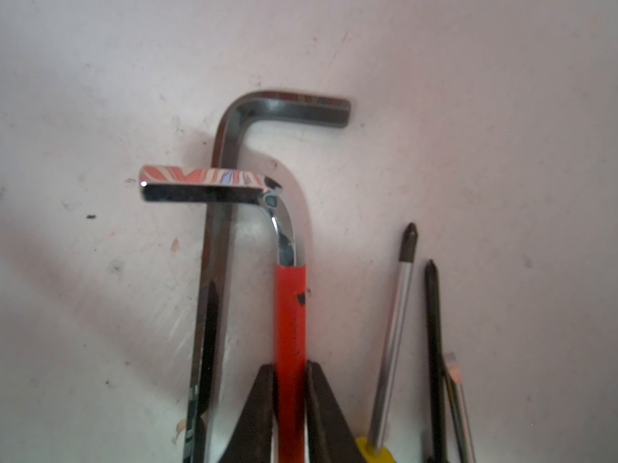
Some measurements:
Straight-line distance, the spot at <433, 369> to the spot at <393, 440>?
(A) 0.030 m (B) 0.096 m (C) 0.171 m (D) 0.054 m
(A) 0.030 m
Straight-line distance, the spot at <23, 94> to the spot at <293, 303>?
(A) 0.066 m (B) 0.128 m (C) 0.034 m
(B) 0.128 m
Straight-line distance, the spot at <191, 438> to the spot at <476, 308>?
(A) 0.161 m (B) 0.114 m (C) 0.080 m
(B) 0.114 m
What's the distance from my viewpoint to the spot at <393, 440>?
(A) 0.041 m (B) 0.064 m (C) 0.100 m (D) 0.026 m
(C) 0.100 m
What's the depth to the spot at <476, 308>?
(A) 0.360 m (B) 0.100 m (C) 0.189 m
(B) 0.100 m
